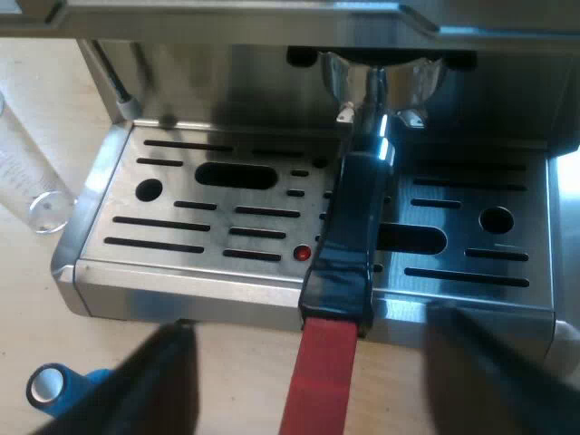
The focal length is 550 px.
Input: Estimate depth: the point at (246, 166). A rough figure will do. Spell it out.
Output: thirty-seven centimetres
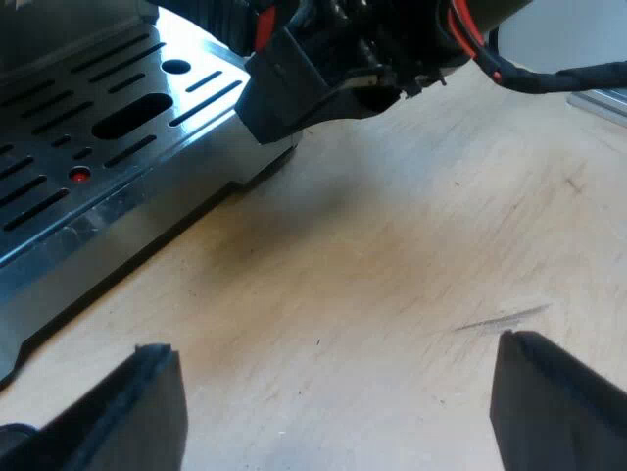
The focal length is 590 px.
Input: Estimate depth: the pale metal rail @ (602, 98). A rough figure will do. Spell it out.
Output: fifty-three centimetres
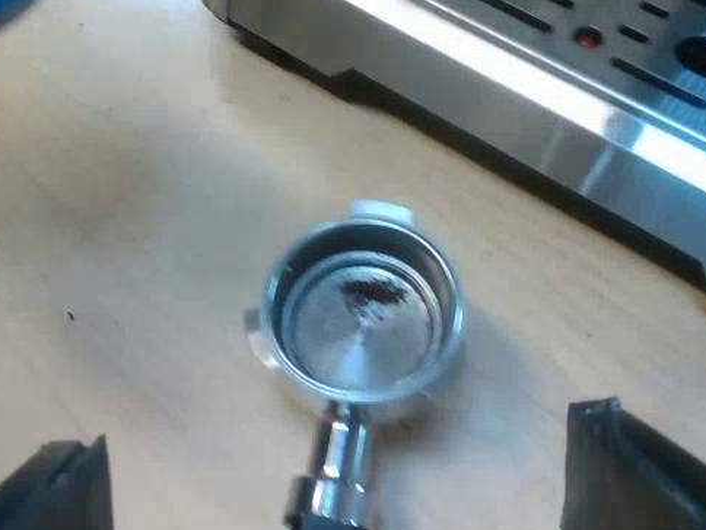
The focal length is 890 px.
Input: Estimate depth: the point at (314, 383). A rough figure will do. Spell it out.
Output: twenty-five centimetres
